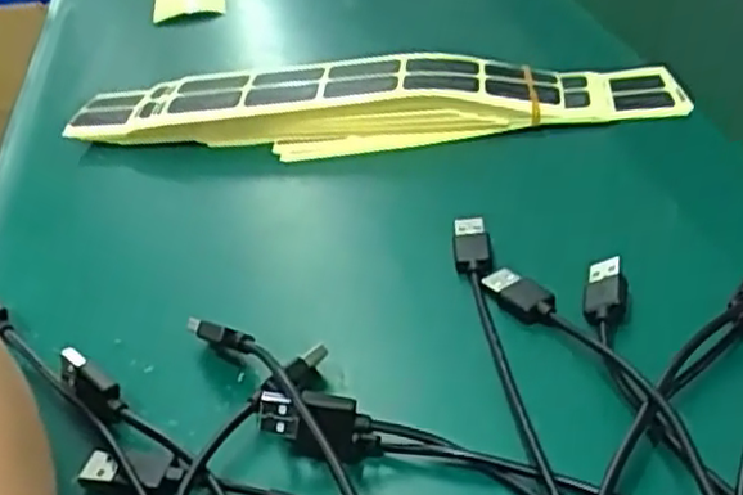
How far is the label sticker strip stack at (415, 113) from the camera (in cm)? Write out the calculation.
Edge pixels: (66, 137), (673, 73)
Real size: about 31.0 cm
Size in pixels = sqrt((673 - 66)^2 + (137 - 73)^2) = 610 px
Focal length: about 880 px
Depth = focal length * real size / size in pixels = 880 * 31.0 / 610 = 44.7 cm
